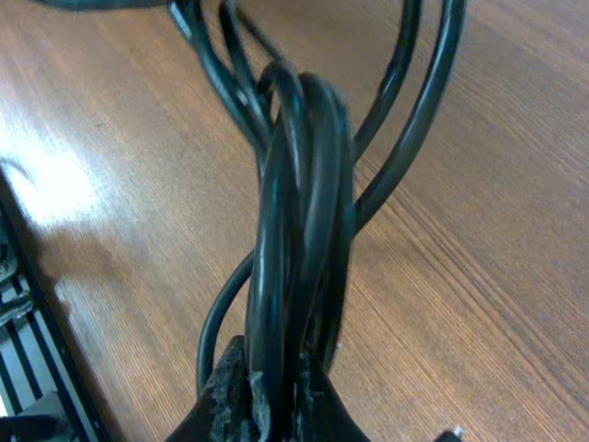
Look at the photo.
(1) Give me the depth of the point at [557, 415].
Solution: 32.7 centimetres
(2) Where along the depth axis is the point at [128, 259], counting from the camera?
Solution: 40.9 centimetres
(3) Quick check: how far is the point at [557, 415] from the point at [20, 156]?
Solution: 61.7 centimetres
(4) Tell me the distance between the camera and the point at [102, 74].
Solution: 51.8 centimetres
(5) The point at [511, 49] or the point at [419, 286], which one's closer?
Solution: the point at [419, 286]
